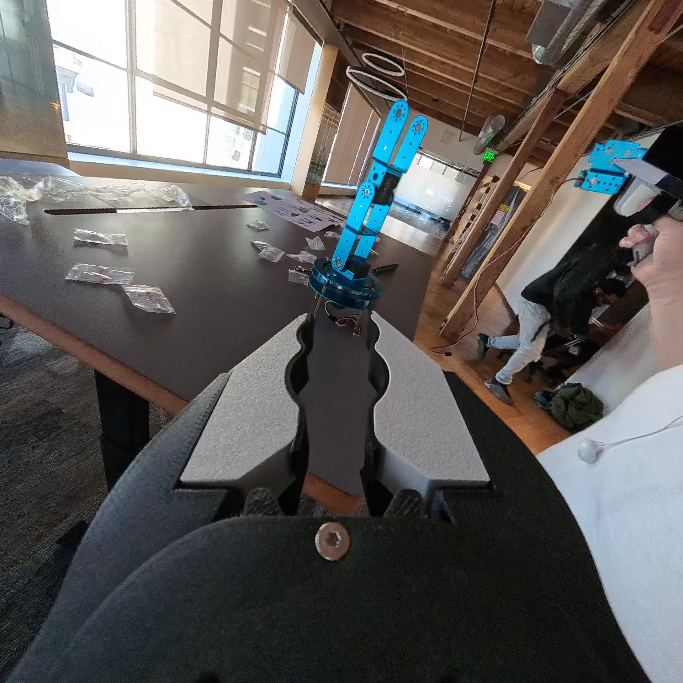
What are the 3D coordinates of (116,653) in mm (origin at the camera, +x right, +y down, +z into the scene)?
(-31, 43, 39)

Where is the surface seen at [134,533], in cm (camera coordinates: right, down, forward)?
(-4.0, 3.7, 5.5)

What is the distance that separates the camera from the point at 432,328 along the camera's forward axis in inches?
134.58

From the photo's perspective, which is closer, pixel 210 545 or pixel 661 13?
pixel 210 545

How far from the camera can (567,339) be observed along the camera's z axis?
3.153 meters

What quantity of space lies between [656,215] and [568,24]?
349.5 centimetres

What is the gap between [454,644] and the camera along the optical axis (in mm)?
40

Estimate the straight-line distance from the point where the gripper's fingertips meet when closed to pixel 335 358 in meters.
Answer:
0.245

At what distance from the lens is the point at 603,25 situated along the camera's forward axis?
9.137 ft

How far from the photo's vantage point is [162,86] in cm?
349.6

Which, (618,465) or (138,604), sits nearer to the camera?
(138,604)

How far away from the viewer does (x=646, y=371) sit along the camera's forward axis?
2.315m

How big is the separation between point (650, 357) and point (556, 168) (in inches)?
68.41

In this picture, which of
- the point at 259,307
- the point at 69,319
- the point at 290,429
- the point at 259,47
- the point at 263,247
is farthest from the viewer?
the point at 259,47

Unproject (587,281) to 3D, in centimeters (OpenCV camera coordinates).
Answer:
(200.2, -48.9, 233.6)

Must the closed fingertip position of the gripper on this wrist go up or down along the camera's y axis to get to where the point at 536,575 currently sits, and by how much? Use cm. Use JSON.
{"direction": "down", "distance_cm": 5.4}

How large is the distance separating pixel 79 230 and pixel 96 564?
543 millimetres

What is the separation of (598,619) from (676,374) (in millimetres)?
354

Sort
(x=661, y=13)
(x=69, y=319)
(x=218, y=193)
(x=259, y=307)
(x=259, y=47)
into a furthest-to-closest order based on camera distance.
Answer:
(x=259, y=47) > (x=661, y=13) > (x=218, y=193) > (x=259, y=307) > (x=69, y=319)

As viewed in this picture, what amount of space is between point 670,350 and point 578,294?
2444mm

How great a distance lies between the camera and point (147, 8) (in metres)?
3.002

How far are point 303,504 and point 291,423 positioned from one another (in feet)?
3.606

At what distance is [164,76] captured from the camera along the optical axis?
11.393 feet

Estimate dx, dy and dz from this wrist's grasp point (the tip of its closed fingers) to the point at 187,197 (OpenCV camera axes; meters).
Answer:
(-0.366, -0.327, 0.529)

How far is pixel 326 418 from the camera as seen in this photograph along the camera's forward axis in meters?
0.302

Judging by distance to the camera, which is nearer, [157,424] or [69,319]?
[69,319]

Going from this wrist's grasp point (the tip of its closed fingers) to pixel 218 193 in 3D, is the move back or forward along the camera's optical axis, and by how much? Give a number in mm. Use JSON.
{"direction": "forward", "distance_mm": 717}
